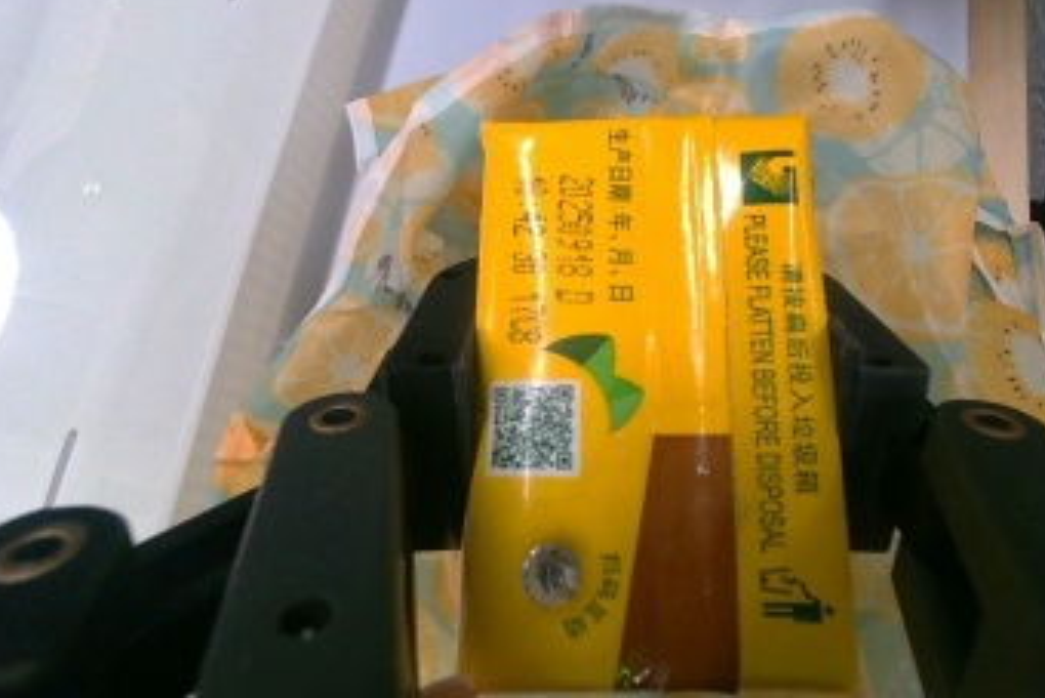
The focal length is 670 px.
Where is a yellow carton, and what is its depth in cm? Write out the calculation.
Location: (659, 573)
Edges: (487, 404), (831, 404)
Apparent span = 831 − 487 = 344 px
Actual span ≈ 4.5 cm
Distance from the camera = focal length × actual span / apparent span = 670 × 4.5 / 344 = 8.8 cm
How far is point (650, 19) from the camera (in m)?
0.208
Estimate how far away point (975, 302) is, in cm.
17.0
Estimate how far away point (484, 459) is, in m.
0.086
